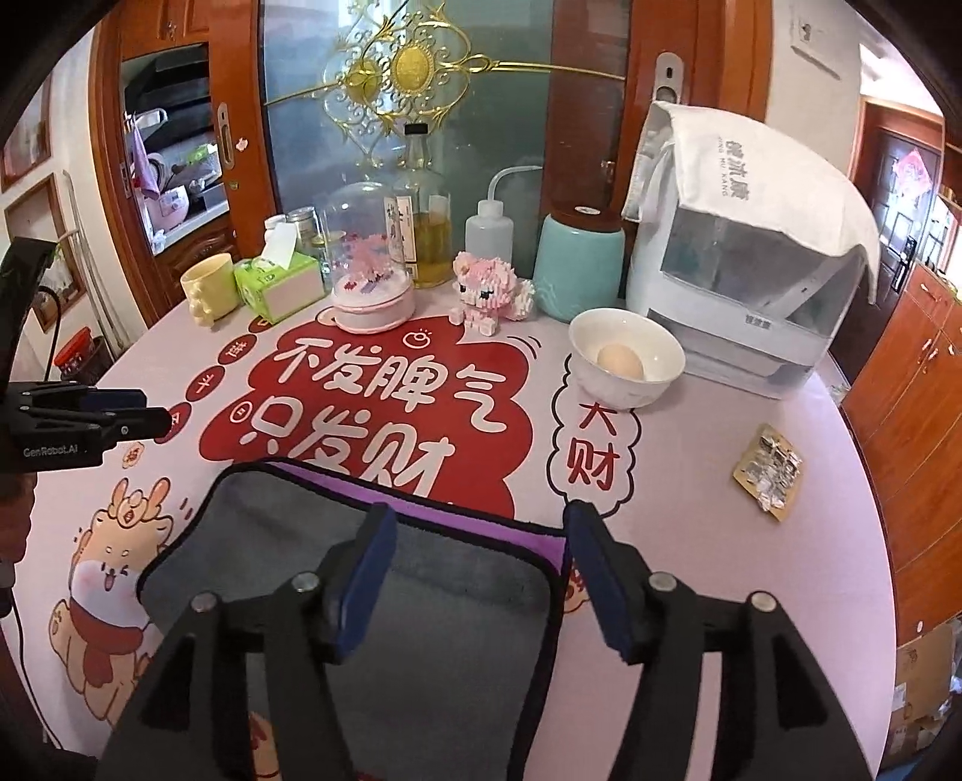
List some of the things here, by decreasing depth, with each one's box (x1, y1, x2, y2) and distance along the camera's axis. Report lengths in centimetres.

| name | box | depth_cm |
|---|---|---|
| glass liquor bottle | [393, 123, 453, 288] | 42.8 |
| white squeeze bottle | [465, 165, 541, 263] | 41.6 |
| green tissue pack | [234, 252, 326, 324] | 41.5 |
| yellow mug | [180, 253, 240, 327] | 40.8 |
| glass dome | [321, 181, 412, 309] | 39.2 |
| pink block figurine | [449, 252, 534, 336] | 39.0 |
| teal canister | [533, 205, 625, 322] | 38.2 |
| white bowl | [569, 308, 685, 410] | 32.3 |
| brown egg | [596, 343, 645, 380] | 31.8 |
| small gold packet | [733, 424, 802, 521] | 28.5 |
| gray mat | [140, 471, 551, 781] | 17.2 |

